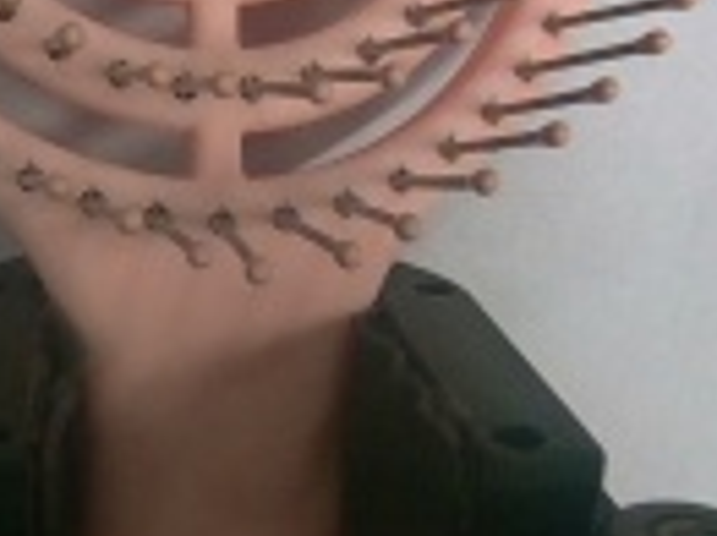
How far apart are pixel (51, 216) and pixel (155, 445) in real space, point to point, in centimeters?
Just about 1.9 centimeters.
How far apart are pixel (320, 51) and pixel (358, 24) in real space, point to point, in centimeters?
Just about 0.3 centimeters.
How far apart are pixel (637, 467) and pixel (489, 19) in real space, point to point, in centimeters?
Just about 5.3 centimeters.
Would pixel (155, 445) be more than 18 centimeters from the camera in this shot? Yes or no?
No
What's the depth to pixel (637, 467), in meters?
0.124 meters or so.
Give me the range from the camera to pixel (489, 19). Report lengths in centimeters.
Maybe 9.1 centimeters.
